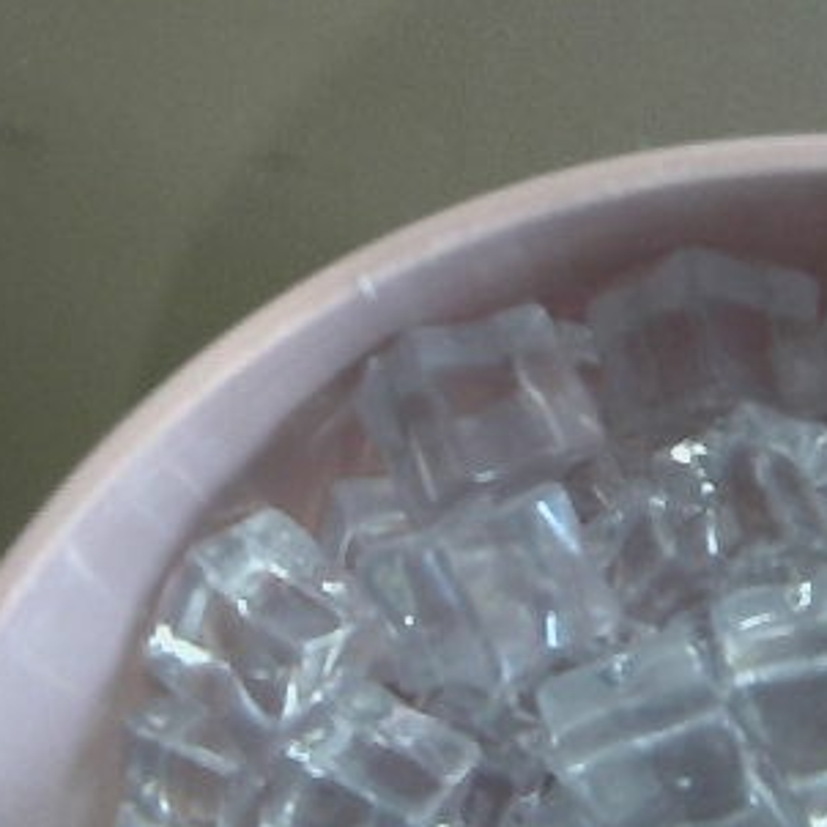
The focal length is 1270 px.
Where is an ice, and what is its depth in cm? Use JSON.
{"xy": [705, 335], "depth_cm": 17.0}
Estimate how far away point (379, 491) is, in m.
0.17
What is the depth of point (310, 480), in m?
0.18
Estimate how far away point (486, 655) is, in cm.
16.6
